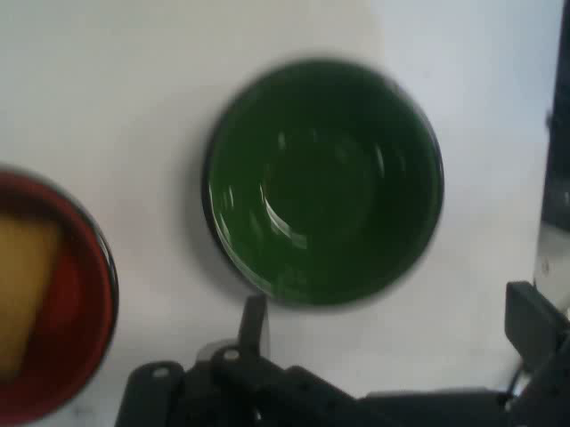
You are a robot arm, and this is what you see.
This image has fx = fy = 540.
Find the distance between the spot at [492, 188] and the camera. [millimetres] 406 mm.
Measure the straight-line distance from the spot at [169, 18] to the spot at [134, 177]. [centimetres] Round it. 11 cm.
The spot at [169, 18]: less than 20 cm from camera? No.
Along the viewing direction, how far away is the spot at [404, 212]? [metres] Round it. 0.37 m.
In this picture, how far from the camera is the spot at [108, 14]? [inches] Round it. 14 in.
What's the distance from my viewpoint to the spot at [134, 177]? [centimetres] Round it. 37 cm.
